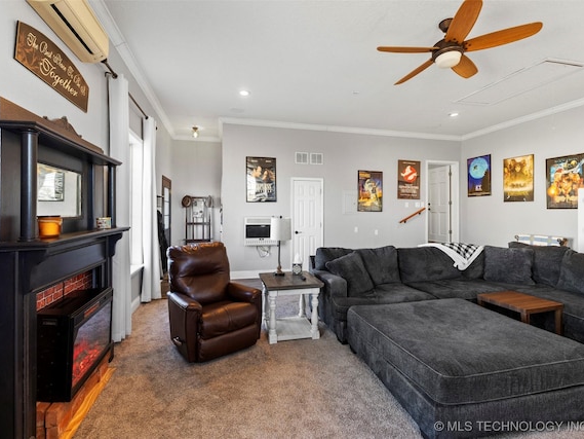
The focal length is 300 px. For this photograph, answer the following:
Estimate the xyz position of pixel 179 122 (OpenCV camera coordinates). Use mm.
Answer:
(-2297, -1968, 6082)

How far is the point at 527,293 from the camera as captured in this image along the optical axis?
3.20 metres

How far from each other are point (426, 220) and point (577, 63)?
12.4 ft

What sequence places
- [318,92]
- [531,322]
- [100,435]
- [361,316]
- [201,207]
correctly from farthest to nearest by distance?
1. [201,207]
2. [318,92]
3. [531,322]
4. [361,316]
5. [100,435]

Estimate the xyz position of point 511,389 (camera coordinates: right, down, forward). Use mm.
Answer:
(1223, 942, 1653)

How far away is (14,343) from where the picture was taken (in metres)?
1.42

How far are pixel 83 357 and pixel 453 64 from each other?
363cm

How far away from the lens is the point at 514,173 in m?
5.64

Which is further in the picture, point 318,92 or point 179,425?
point 318,92

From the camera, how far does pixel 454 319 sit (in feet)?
7.69

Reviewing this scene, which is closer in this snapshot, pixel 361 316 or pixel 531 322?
pixel 361 316

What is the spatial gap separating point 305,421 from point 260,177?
4.55 m

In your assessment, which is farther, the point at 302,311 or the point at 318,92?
the point at 318,92

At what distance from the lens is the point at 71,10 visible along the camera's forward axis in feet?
6.02

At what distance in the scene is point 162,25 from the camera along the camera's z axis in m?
2.81

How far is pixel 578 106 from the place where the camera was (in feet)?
15.3

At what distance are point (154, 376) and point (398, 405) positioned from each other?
184 cm

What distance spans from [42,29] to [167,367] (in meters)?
2.57

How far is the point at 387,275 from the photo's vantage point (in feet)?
11.8

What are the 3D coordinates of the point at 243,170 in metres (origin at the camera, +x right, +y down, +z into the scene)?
(-0.93, -0.96, 5.77)

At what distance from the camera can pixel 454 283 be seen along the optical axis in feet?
11.7

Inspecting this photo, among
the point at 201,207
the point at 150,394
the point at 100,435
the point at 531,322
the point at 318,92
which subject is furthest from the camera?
the point at 201,207

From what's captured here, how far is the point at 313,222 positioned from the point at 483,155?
12.8 ft
